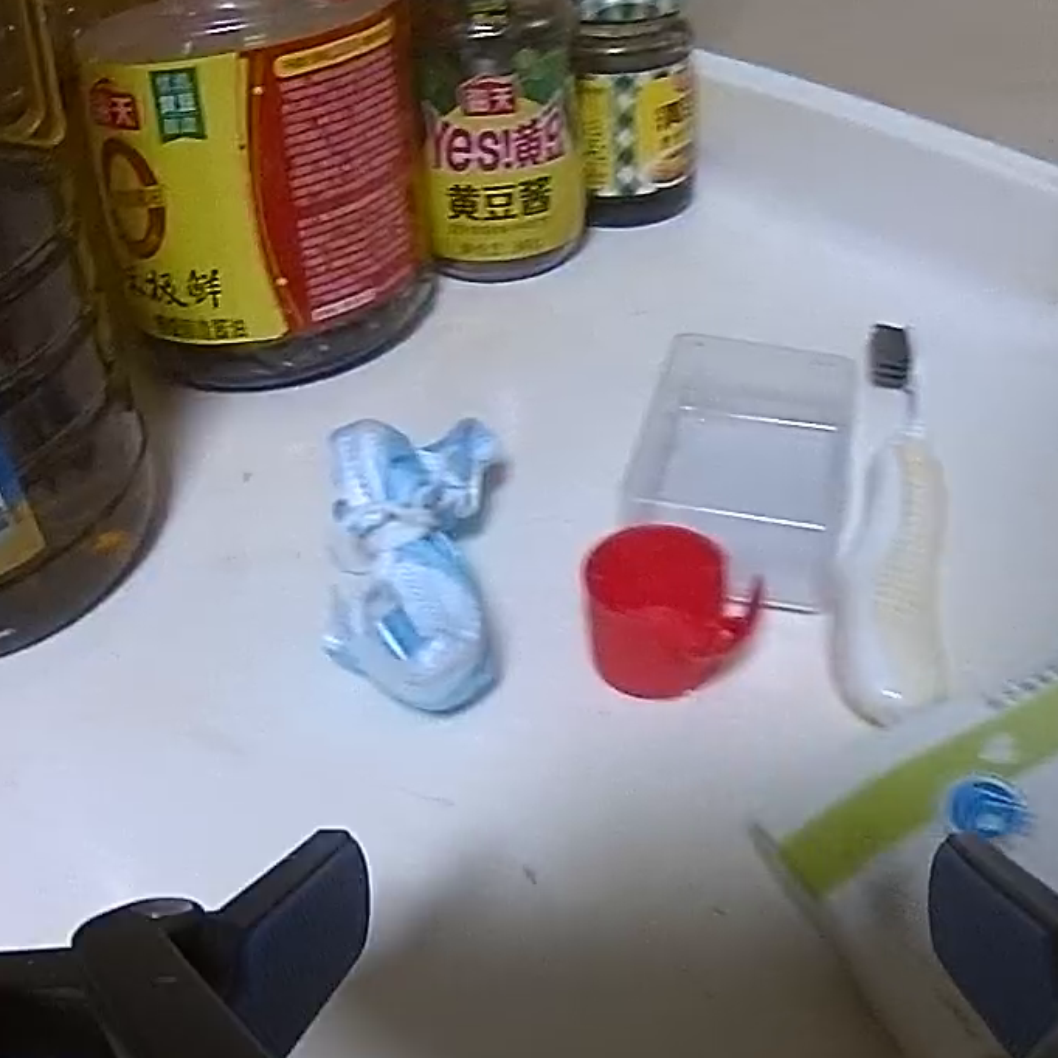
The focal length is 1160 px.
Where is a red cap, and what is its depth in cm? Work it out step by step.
Position in the image: (658, 610)
Edge pixels: (671, 526), (671, 700)
Span in the image = 700 − 526 = 174 px
Actual span ≈ 4.1 cm
Depth = focal length × actual span / span in the image = 1160 × 4.1 / 174 = 27.3 cm
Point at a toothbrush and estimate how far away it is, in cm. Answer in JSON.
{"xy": [889, 551], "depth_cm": 29.9}
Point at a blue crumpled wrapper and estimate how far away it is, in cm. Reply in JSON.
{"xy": [410, 556], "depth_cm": 26.6}
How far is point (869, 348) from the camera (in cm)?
37.9
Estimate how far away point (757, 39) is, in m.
0.449
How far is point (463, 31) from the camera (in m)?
0.364
